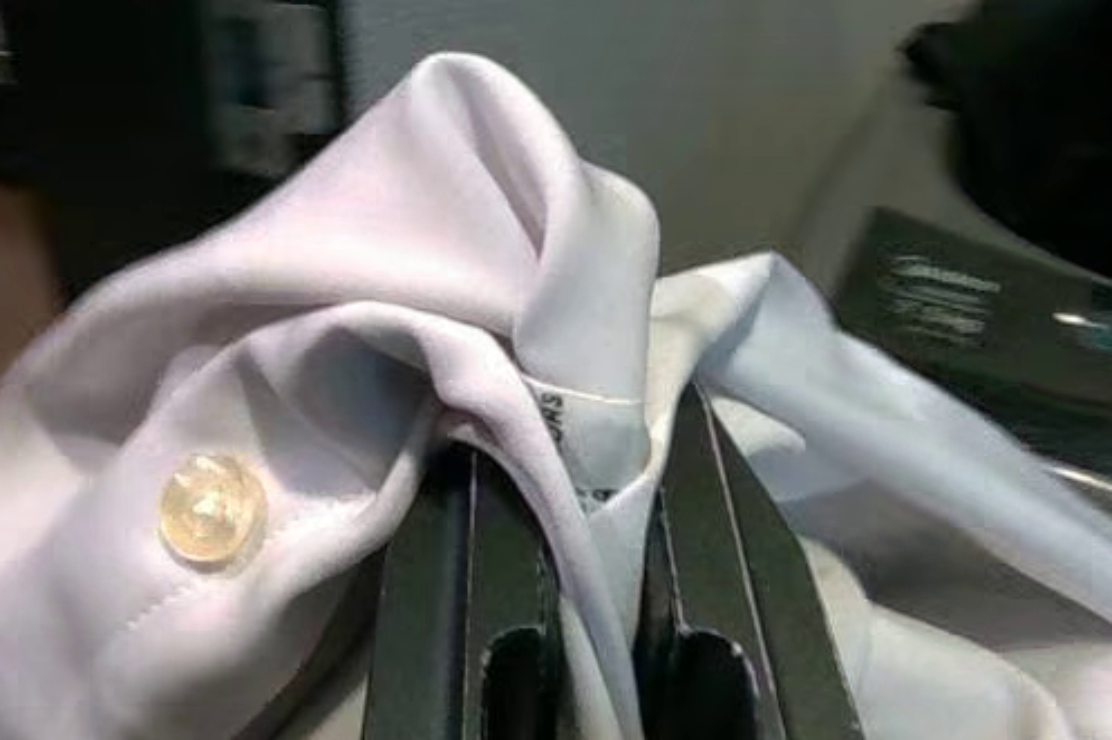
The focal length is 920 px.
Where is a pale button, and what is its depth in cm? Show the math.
Pixel: (211, 508)
Opposite edges: (212, 454), (212, 571)
Apparent span = 571 − 454 = 117 px
Physical span ≈ 1.1 cm
Depth = focal length × physical span ÷ apparent span = 920 × 1.1 ÷ 117 = 8.6 cm
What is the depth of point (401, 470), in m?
0.079
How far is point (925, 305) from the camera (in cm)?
34.2
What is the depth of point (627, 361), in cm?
7.8
